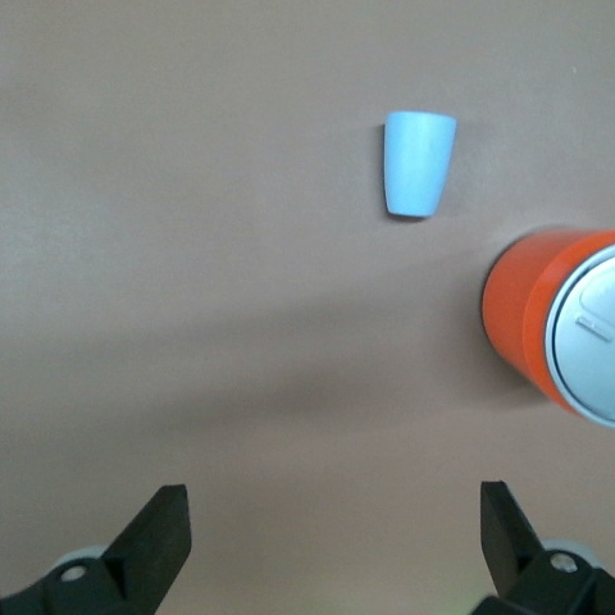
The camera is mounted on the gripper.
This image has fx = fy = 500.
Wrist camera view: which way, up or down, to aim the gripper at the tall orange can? Up
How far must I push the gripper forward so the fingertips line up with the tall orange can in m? Around 0.249m
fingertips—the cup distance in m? Around 0.446m
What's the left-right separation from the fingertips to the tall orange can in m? Right: 0.214m
